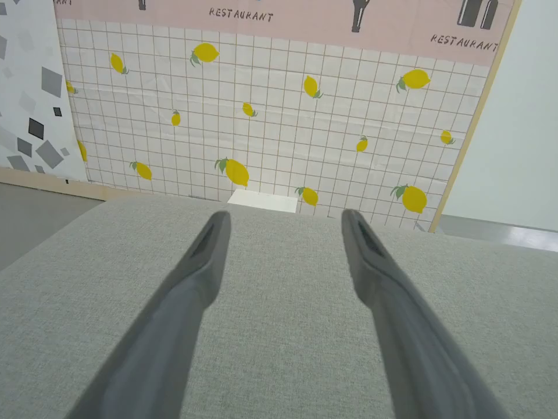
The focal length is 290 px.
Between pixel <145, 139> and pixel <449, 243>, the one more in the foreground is pixel <449, 243>.
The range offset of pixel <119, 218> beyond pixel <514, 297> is eight centimetres.
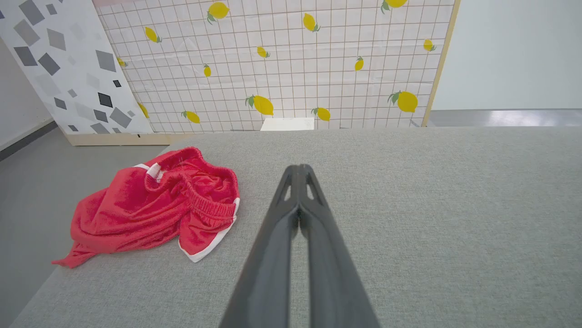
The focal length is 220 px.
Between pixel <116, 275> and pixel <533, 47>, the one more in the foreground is pixel <116, 275>.
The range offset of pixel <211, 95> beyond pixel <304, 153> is fifty-seven centimetres.
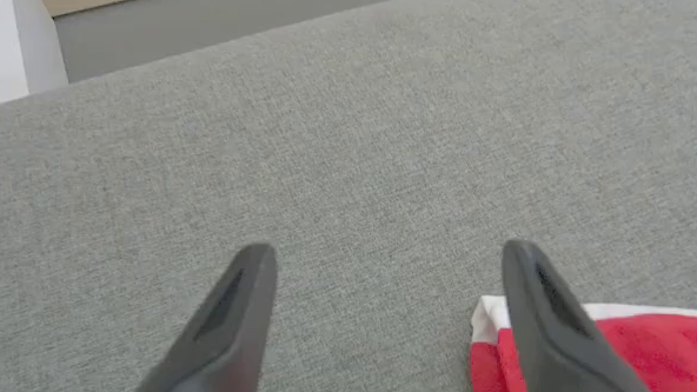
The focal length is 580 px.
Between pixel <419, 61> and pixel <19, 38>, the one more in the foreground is pixel <419, 61>.
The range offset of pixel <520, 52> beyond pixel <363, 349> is eight centimetres.
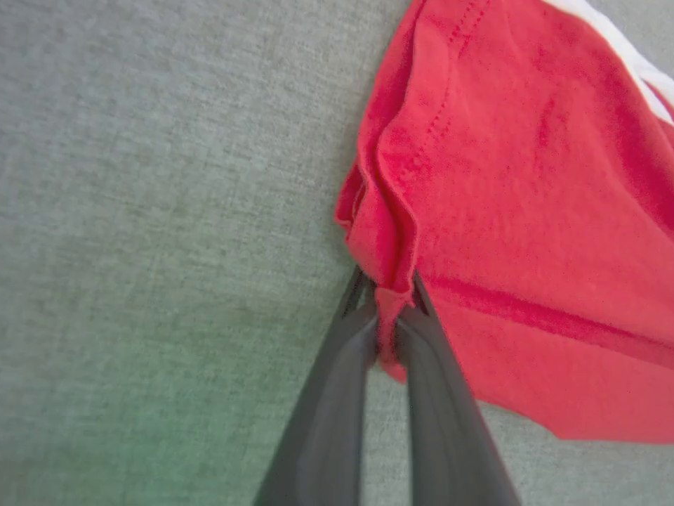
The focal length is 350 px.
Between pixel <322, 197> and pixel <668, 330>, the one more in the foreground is pixel <322, 197>.
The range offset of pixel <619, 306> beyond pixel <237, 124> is four centimetres.
